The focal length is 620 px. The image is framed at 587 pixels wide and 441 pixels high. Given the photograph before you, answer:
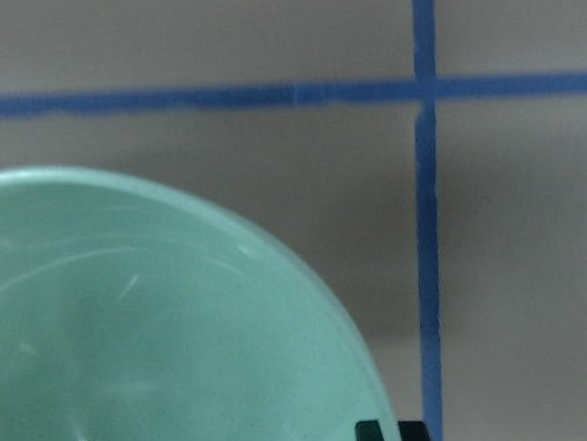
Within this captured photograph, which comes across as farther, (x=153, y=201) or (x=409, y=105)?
(x=409, y=105)

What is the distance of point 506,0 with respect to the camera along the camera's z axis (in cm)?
26.8

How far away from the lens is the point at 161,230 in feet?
0.577

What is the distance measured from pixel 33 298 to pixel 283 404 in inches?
3.09

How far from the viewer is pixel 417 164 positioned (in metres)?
0.280

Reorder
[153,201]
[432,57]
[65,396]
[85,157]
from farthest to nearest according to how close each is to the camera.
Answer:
[85,157] > [432,57] > [65,396] > [153,201]

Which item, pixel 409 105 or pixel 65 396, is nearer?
pixel 65 396

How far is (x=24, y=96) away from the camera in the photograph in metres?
0.297

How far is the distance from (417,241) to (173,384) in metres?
0.138

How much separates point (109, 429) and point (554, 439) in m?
0.210

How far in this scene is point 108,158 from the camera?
29.8cm

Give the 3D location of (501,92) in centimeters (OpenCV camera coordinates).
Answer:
(9.3, -5.8, 27.2)

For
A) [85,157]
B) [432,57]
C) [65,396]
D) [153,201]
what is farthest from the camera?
[85,157]

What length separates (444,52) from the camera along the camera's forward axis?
0.274m

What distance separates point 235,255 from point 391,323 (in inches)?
5.27

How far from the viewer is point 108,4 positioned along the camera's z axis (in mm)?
289

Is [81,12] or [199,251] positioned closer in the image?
[199,251]

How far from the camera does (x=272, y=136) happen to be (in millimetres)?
287

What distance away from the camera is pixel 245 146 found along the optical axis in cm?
28.9

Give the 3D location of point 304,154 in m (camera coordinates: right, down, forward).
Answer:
(0.005, -0.030, 0.286)

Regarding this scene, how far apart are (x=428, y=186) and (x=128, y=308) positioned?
0.491ft

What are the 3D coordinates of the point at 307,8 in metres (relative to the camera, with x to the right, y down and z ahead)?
(0.006, -0.095, 0.280)

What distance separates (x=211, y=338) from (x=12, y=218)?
65 millimetres
